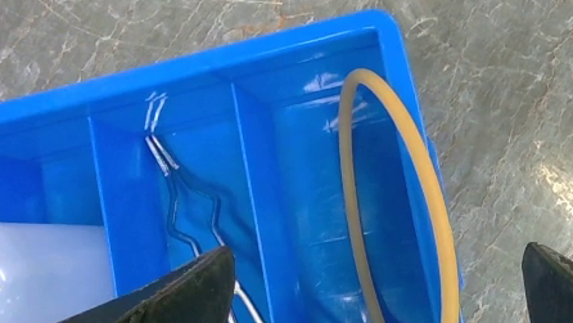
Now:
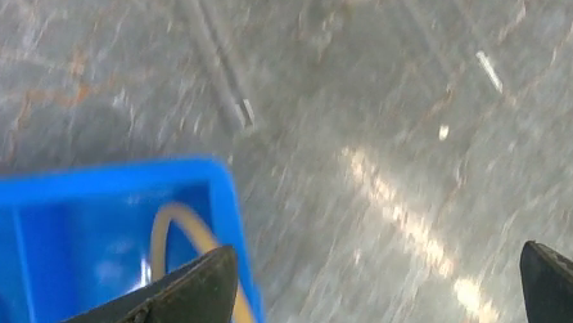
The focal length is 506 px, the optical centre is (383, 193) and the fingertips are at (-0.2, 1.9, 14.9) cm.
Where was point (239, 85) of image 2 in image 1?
out of view
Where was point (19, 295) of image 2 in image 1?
[243, 181]
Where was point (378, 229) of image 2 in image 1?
[558, 115]
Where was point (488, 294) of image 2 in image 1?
out of view
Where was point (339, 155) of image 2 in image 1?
[510, 45]
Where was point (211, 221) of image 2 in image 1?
[384, 73]
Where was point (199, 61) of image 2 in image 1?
out of view
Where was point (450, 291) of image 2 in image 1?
out of view
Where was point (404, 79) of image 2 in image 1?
out of view
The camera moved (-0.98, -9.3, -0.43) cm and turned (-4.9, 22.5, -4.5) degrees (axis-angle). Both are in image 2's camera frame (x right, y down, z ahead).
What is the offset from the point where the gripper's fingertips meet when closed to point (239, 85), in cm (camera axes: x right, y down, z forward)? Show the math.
In image 1: out of view, so can't triangulate
Depth by eye: about 29.8 cm
Right of the camera = (x - centre x) * depth / focal length = (239 - 383) * 29.8 / 506 = -8.5 cm
Down from the camera = (y - centre y) * depth / focal length = (85 - 193) * 29.8 / 506 = -6.4 cm
Offset = (right, down, depth) - fingertips = (-8.5, -6.4, 29.8) - (-0.2, 1.9, 14.9) = (-8.3, -8.3, 14.9) cm
Is that point where the fingertips would close? no
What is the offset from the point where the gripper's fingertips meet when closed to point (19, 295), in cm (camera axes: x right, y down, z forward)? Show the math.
In image 1: (243, 181)
Lens distortion: small
With the camera's turn undone = (243, 181) rotated by (4.9, -22.5, 4.5) degrees = (-10, 107)
Shift in y = 107 - 295 = -188 px
Pixels from centre = 107 - 193 = -86 px
Depth = (focal length * move down - pixels from centre * move ahead) / shift = (506 * (-9.3) - (-86) * (-0.43)) / (-188) = (-4705.8 - 36.98) / (-188) = -4742.78 / (-188) = 25.2 cm
Right of the camera: about -18.4 cm
Down from the camera: about 5.2 cm
Offset = (right, down, depth) - fingertips = (-18.4, 5.2, 25.2) - (-0.2, 1.9, 14.9) = (-18.2, 3.3, 10.3) cm
Is that point where the fingertips would close? no
